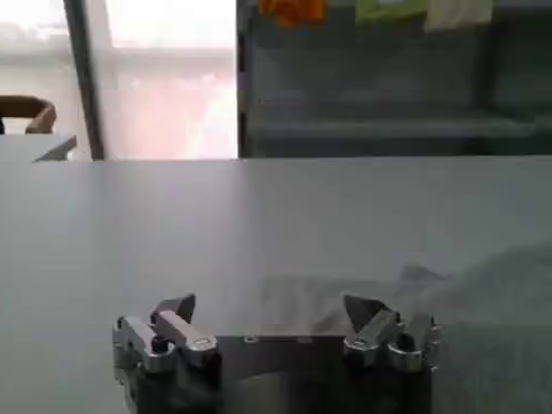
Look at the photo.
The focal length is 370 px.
**What depth would a depth sensor at the camera report for the point at (x=242, y=138) in centimetres? A rough figure will do.**
104 cm

**In terms of depth, which comes first from the camera: the point at (x=38, y=214) or the point at (x=378, y=86)?**
The point at (x=38, y=214)

**Which one is farther, camera-wise: the point at (x=77, y=295) or the point at (x=25, y=115)?**
The point at (x=25, y=115)

**What distance is the point at (x=334, y=225) from the camera at in centimetres? A rough figure will do.**
41 cm

**So how far is the point at (x=38, y=214) from the point at (x=334, y=225) in centimetres? A rough figure will do.**
34 cm

**is the camera less than 23 cm away from the point at (x=204, y=225)**
No

